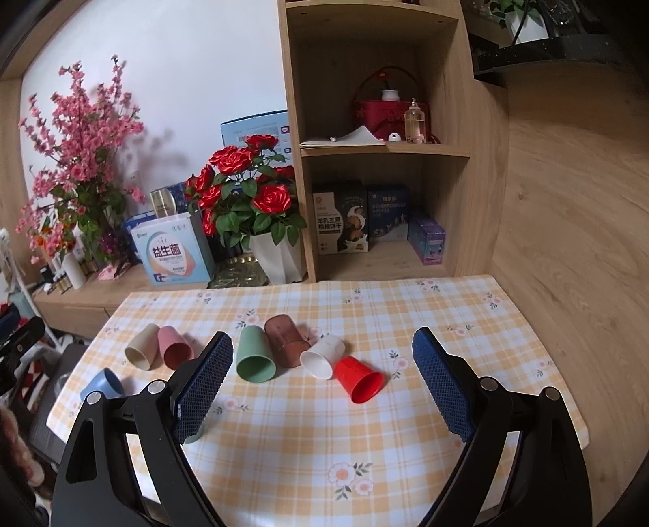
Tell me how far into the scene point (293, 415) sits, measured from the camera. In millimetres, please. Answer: 362mm
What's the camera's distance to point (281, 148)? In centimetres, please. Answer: 76.4cm
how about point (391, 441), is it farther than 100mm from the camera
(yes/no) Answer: yes
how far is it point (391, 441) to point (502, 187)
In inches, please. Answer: 25.4in
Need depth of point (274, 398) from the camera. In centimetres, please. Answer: 39.4cm
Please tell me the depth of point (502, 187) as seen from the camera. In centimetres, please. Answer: 51.2cm
